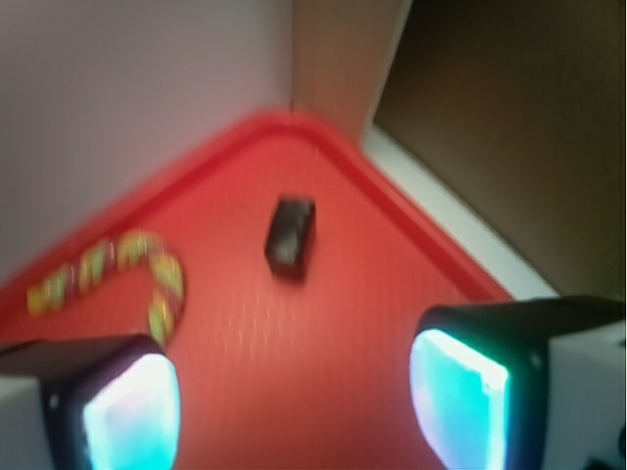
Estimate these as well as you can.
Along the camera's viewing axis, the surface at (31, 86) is 15 centimeters out.
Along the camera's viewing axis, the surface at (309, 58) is 23 centimeters out.
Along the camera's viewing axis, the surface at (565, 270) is 22 centimeters out.
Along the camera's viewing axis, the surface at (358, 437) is 19 centimeters out.
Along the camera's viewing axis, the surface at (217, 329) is 21 centimeters out.
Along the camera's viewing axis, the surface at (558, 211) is 20 centimeters out.
